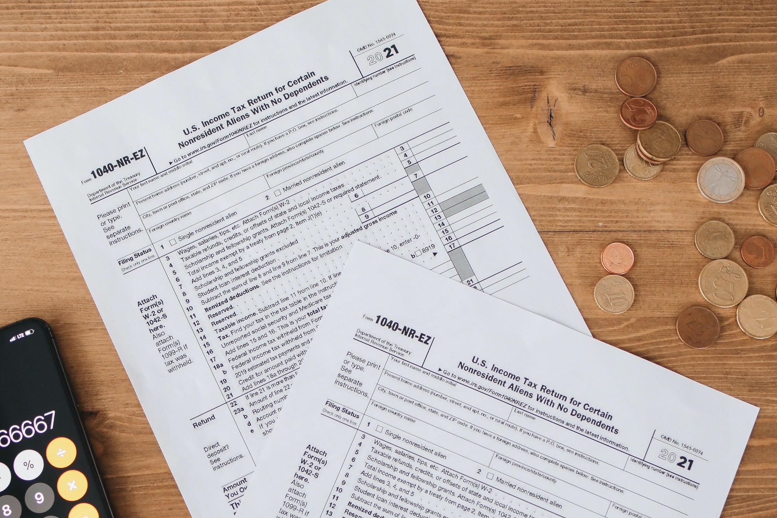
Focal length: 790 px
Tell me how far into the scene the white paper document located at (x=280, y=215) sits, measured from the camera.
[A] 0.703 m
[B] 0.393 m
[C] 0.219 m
[B] 0.393 m
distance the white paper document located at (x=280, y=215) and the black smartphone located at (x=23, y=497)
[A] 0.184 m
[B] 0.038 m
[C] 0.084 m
[A] 0.184 m
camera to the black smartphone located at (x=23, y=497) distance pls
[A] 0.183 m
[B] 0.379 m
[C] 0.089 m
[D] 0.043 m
[B] 0.379 m
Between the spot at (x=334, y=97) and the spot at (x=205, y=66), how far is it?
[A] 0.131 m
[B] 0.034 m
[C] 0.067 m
[C] 0.067 m
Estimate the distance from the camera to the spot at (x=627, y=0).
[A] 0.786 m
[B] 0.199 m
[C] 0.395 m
[C] 0.395 m
